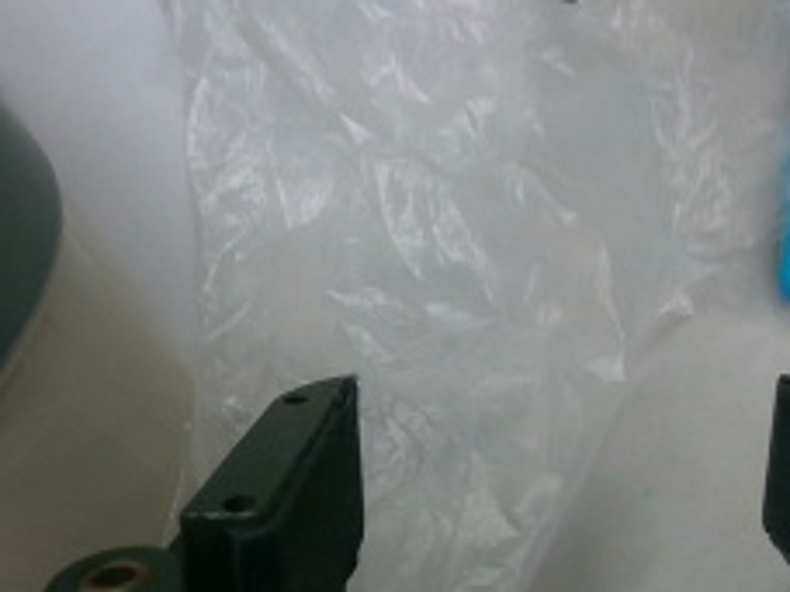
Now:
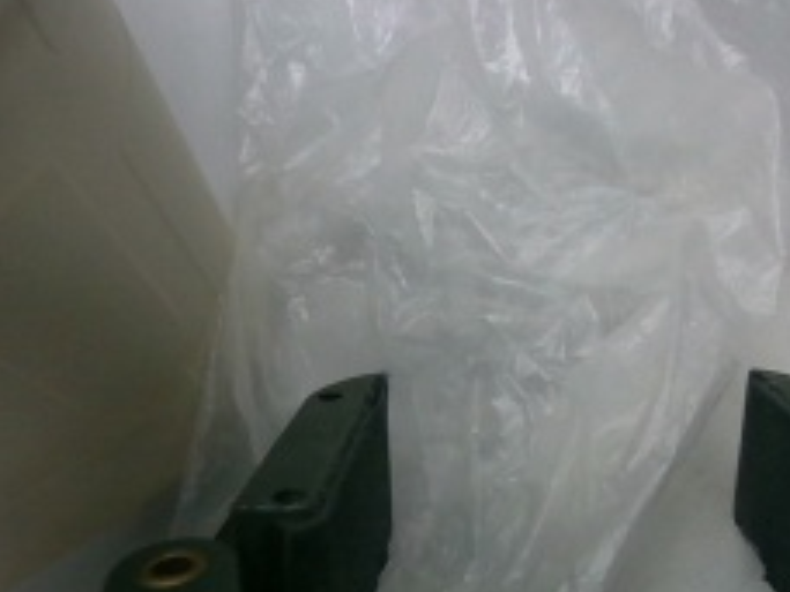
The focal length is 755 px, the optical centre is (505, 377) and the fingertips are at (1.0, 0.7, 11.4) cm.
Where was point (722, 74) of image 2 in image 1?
[565, 231]
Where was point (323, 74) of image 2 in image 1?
[263, 258]
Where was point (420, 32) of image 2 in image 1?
[334, 209]
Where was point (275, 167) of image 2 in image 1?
[227, 331]
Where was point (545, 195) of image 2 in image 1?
[442, 327]
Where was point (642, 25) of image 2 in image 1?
[504, 198]
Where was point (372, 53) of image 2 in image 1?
[301, 237]
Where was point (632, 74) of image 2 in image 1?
[500, 235]
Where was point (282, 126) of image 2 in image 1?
[230, 303]
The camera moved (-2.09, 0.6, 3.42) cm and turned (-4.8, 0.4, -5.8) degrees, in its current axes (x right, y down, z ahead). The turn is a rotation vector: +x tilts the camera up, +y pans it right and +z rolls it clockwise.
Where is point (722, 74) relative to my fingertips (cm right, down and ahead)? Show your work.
In image 1: (565, 231)
Lens distortion: small
Corrected for the turn = (565, 231) rotated by (4.8, -0.4, 5.8) degrees = (579, 171)
Shift in x = 579 - 722 = -143 px
Pixels from centre = 579 - 505 = 74 px
Depth = (focal length × move right - pixels from centre × move ahead) / shift = (755 × (-2.09) - 74 × 3.42) / (-143) = (-1577.95 - 253.08) / (-143) = -1831.03 / (-143) = 12.8 cm
Right of the camera = (x - centre x) × depth / focal length = (722 - 505) × 12.8 / 755 = 3.7 cm
Down from the camera = (y - centre y) × depth / focal length = (74 - 377) × 12.8 / 755 = -5.1 cm
From the fingertips = (right, down, depth) - fingertips = (3.7, -5.1, 12.8) - (1.0, 0.7, 11.4) = (2.7, -5.8, 1.4) cm
If I closed now, would that point be between the fingertips? no
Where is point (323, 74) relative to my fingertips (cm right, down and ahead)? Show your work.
In image 1: (263, 258)
Lens distortion: small
Corrected for the turn = (263, 258) rotated by (4.8, -0.4, 5.8) degrees = (269, 167)
Shift in y = 167 - 74 = 93 px
Pixels from centre = 167 - 377 = -210 px
Depth = (focal length × move down - pixels from centre × move ahead) / shift = (755 × 0.6 - (-210) × 3.42) / 93 = (453 - (-718.2)) / 93 = 1171.2 / 93 = 12.6 cm
Right of the camera = (x - centre x) × depth / focal length = (323 - 505) × 12.6 / 755 = -3.0 cm
Down from the camera = (y - centre y) × depth / focal length = (74 - 377) × 12.6 / 755 = -5.1 cm
From the fingertips = (right, down, depth) - fingertips = (-3.0, -5.1, 12.6) - (1.0, 0.7, 11.4) = (-4.0, -5.8, 1.2) cm
If I closed now, would that point be between the fingertips? no
